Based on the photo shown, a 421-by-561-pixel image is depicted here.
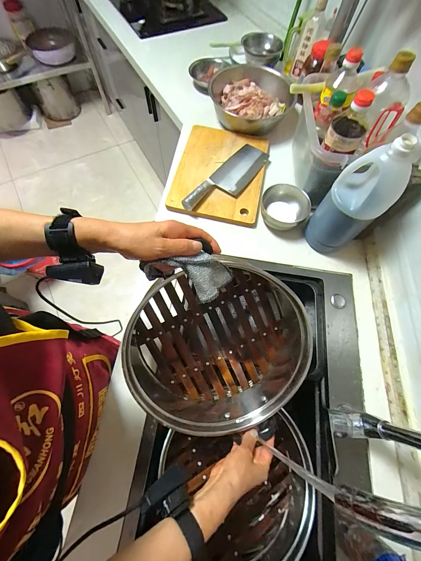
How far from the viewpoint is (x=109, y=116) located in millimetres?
1913

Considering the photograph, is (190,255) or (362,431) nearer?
(190,255)

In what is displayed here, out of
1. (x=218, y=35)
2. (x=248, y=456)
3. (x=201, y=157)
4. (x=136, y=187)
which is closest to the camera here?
(x=248, y=456)

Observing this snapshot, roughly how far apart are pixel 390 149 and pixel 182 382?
579 millimetres

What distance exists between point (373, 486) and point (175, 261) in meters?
0.556

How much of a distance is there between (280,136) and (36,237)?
791 millimetres

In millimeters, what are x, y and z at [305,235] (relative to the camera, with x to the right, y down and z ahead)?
(255, -120, 631)

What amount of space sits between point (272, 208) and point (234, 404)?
50.3 cm

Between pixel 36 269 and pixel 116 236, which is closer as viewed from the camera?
pixel 116 236

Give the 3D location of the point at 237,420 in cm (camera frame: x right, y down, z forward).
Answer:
(5.1, 26.7, 45.0)

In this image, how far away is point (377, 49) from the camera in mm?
672

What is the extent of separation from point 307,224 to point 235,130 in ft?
1.313

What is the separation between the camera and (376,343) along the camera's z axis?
538 millimetres

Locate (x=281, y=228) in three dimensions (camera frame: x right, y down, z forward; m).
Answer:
(0.191, -0.139, 0.628)

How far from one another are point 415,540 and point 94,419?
1.424 feet

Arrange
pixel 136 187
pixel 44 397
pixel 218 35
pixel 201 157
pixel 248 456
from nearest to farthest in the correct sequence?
pixel 44 397
pixel 248 456
pixel 201 157
pixel 218 35
pixel 136 187

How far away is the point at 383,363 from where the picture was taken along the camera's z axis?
0.519 meters

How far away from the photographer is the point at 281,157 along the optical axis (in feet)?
2.495

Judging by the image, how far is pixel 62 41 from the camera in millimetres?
1384

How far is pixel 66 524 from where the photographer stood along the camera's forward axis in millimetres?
412

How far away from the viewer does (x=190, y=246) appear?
33.0 cm

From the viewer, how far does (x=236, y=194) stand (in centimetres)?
66.5

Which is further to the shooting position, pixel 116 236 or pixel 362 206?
pixel 362 206
